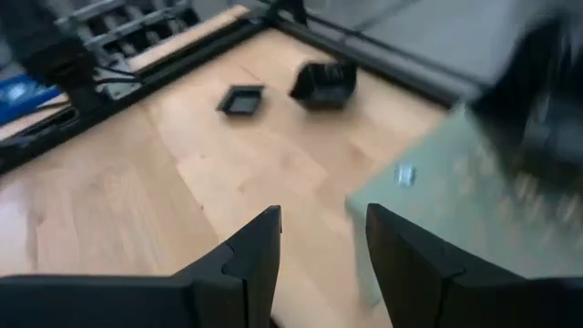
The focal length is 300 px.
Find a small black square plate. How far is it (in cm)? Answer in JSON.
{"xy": [240, 103], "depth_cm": 44.6}
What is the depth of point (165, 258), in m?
0.309
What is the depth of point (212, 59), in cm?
56.6
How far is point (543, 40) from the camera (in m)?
0.129
